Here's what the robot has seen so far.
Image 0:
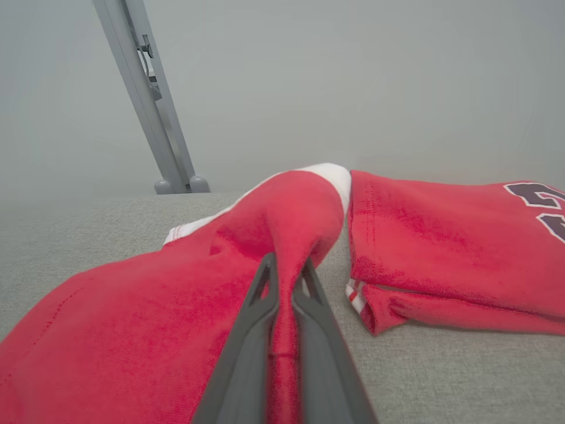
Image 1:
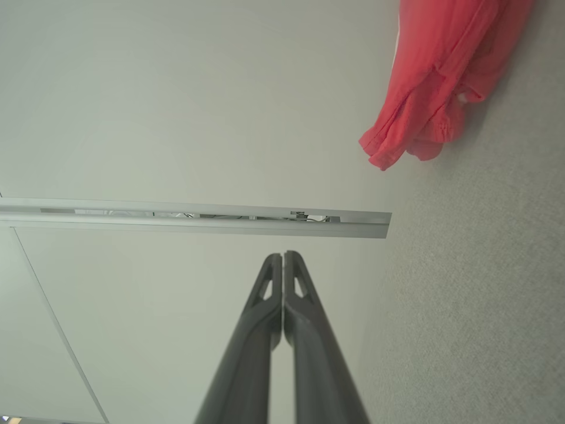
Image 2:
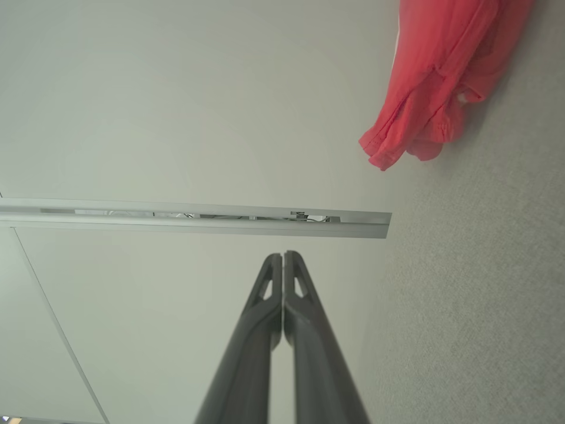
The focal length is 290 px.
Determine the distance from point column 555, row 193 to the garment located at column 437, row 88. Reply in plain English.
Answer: Approximately 10.9 cm.
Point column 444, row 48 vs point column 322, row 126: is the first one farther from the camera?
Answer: No
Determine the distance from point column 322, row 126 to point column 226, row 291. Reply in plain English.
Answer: Roughly 50.1 cm in a straight line.
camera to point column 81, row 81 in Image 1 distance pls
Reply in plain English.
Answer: 61.4 cm.
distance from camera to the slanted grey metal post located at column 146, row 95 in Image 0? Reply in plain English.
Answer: Estimated at 54.4 cm.
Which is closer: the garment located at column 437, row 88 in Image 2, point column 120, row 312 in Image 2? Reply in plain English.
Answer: The garment located at column 437, row 88 in Image 2 is closest.
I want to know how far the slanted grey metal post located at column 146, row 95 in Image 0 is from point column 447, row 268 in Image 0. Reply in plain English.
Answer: About 56.6 cm, straight-line.
